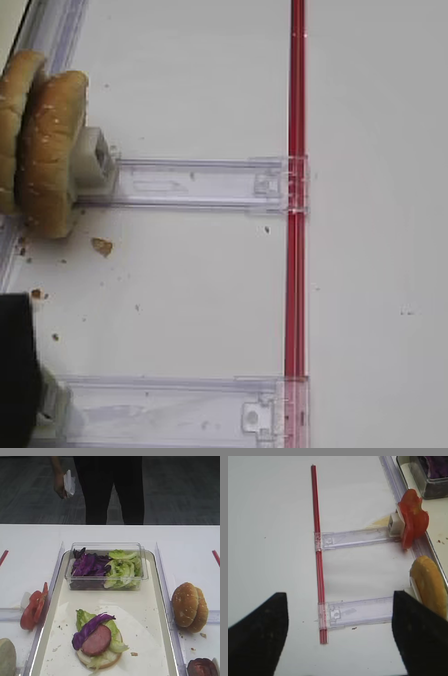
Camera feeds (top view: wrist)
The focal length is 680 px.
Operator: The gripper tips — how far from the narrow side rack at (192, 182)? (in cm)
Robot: 29.4 centimetres
